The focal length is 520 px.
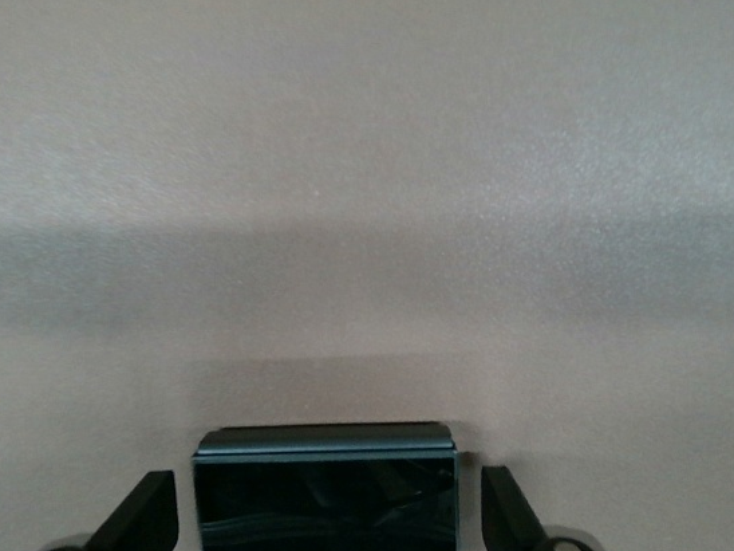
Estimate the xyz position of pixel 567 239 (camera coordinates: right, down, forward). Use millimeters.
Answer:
(56, -10, 145)

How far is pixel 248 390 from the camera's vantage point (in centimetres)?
15.1

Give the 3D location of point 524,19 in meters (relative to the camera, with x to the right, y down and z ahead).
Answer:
(0.042, -0.069, 0.140)

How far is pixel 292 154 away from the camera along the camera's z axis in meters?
0.144

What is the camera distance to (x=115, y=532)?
0.113m

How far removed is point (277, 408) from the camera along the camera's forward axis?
0.151 metres

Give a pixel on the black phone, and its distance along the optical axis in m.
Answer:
[327, 534], 0.135 m

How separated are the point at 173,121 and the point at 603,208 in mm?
122

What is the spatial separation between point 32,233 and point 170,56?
6.4 cm

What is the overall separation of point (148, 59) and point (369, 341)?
0.326 ft

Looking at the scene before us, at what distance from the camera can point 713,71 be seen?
0.140 m

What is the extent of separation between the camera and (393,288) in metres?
0.147

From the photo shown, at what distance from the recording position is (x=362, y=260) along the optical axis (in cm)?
14.7

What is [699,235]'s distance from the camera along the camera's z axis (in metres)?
0.144

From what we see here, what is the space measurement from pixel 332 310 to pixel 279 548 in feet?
0.215
